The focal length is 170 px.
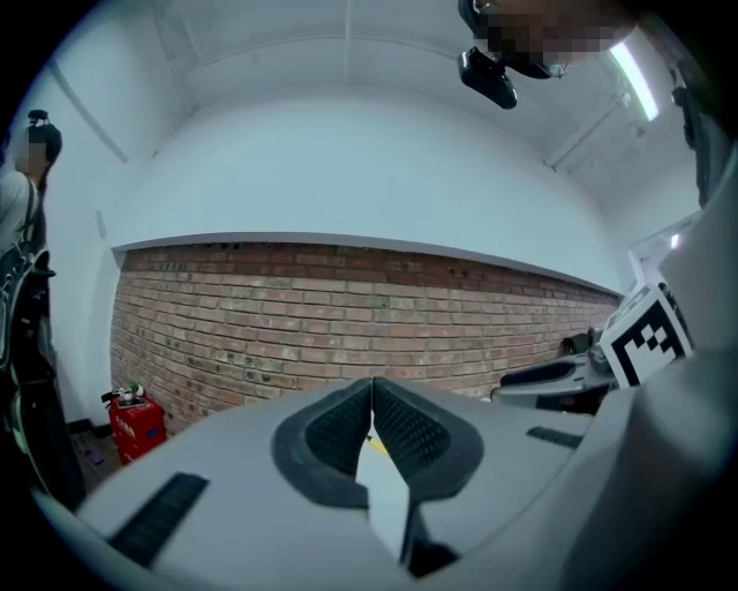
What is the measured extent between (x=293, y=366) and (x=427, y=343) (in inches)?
22.09

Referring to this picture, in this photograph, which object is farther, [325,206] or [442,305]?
[442,305]

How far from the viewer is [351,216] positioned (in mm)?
643

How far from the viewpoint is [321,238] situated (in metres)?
0.656

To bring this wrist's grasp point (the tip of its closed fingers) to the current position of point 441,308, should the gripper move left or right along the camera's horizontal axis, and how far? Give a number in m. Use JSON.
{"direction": "right", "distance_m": 0.311}

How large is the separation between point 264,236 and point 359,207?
402 mm

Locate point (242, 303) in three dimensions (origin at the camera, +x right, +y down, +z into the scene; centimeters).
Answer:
(-55.8, 3.8, 66.2)

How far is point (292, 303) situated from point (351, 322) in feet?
0.849

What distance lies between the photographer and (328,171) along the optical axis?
68.1 centimetres

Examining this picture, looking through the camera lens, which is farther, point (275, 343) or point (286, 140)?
point (286, 140)

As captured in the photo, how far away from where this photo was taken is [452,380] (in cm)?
68.8

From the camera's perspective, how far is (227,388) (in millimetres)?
572

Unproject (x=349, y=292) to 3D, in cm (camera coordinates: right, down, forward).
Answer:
(-8.6, -0.8, 72.5)

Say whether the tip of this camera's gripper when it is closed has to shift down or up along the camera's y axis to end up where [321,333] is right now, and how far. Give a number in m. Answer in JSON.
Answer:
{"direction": "down", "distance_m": 0.102}

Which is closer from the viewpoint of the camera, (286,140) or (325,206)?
(325,206)

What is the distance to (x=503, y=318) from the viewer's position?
785mm

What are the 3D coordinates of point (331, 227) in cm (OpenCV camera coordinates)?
(-14.7, -25.0, 62.4)

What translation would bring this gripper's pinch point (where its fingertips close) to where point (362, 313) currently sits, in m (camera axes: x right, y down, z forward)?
(-0.041, 0.025, 0.602)

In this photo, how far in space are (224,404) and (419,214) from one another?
1.185 m

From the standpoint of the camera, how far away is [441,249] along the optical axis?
0.701 metres

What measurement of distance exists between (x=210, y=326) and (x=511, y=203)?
67.30 inches

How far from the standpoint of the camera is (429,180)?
28.90 inches

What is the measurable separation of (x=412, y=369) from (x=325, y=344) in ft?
1.214

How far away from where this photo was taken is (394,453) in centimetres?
7.9

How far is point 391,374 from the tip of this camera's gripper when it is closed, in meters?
0.626
